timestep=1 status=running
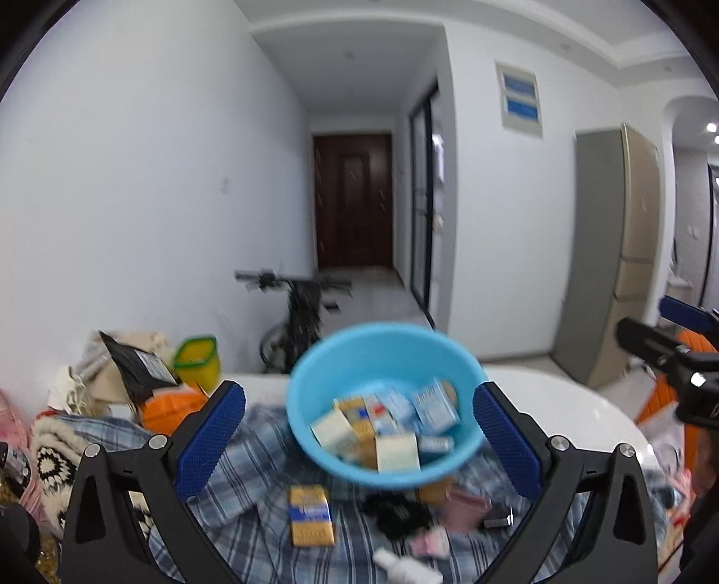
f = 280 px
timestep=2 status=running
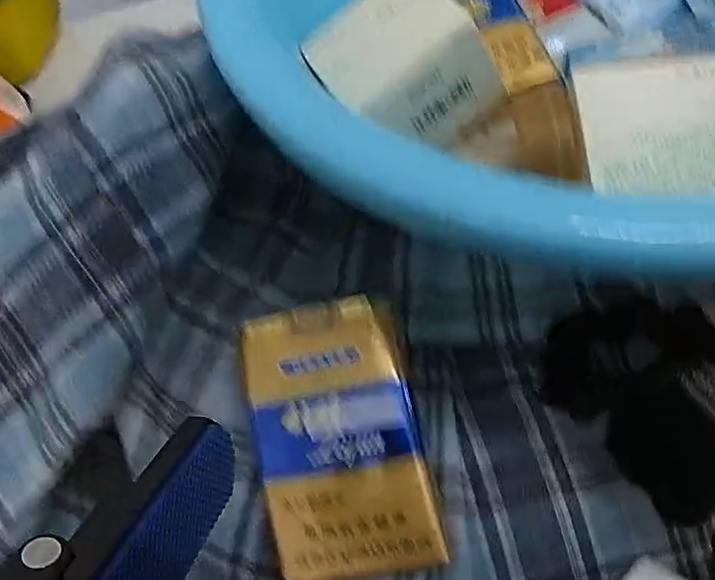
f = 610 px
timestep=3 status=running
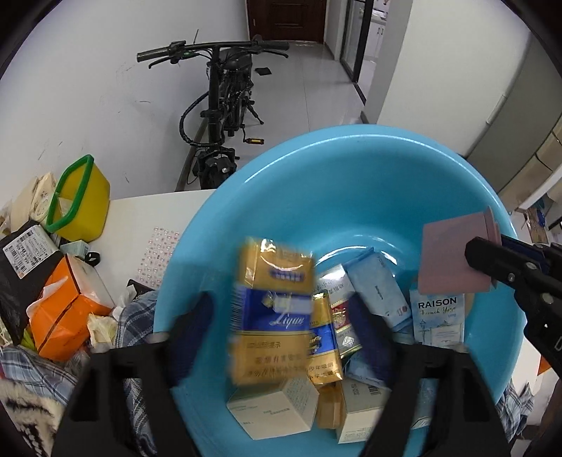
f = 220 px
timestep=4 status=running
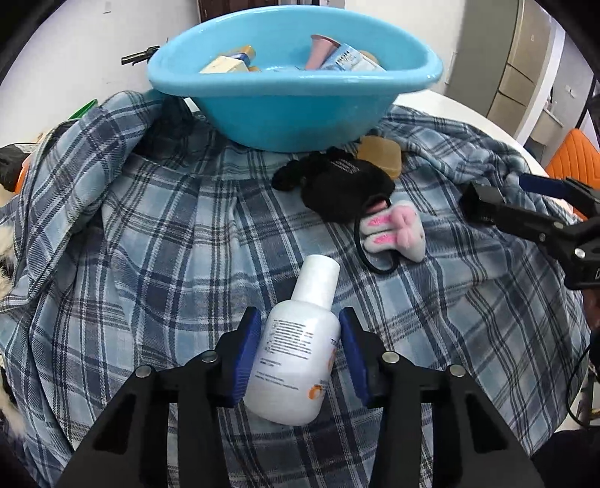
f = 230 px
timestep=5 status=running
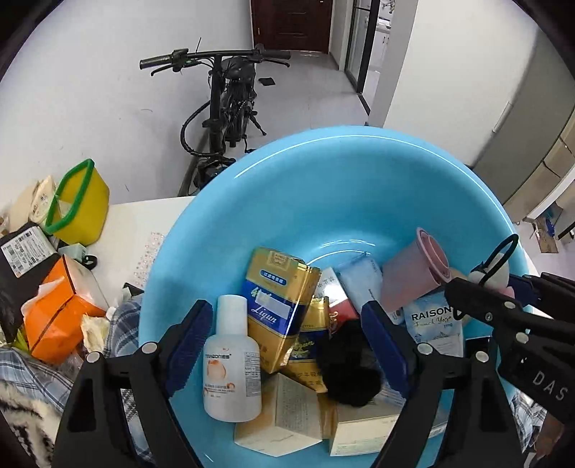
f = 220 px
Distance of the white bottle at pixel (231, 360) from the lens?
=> 119 millimetres
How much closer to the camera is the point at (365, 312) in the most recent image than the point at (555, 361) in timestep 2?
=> 95 millimetres
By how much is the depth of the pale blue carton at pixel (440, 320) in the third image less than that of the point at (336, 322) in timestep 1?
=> 2500 millimetres
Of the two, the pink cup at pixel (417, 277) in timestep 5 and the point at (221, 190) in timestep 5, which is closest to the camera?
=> the point at (221, 190) in timestep 5
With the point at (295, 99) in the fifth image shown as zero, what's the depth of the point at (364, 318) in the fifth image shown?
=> -1649 millimetres
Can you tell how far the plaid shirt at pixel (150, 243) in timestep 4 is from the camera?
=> 147 millimetres
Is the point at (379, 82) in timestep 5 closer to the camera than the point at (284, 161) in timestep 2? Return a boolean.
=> false
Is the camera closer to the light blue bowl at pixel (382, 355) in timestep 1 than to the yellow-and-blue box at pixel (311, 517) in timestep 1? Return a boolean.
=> false
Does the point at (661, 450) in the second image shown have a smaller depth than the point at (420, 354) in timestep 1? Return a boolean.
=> true
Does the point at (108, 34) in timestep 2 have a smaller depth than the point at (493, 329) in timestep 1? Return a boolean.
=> true
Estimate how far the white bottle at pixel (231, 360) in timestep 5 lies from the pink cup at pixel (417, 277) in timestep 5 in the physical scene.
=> 152 millimetres
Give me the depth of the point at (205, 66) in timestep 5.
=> 1161 millimetres
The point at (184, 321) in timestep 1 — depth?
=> 920 millimetres
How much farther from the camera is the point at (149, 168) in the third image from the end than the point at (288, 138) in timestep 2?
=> 690 millimetres
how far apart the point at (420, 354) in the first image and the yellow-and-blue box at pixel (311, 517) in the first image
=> 337 millimetres
